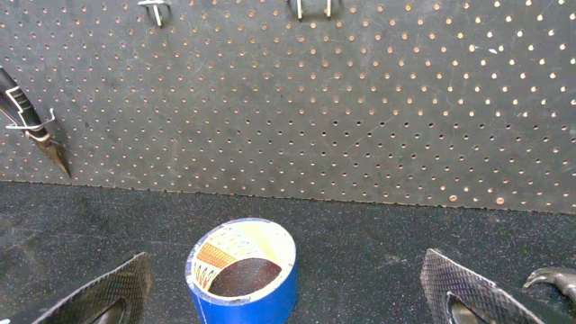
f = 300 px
Tell me the sideways distance I'd have to cover to line up with the tape roll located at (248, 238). A rough figure will do. Answer in a sentence.
=> To line the gripper up with the tape roll, it needs to move 0.04 meters to the left.
From the tips of the fingers, how far is it to the pegboard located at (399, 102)? A rough figure will do. Answer in a sentence.
=> The distance from the fingertips to the pegboard is 0.26 meters.
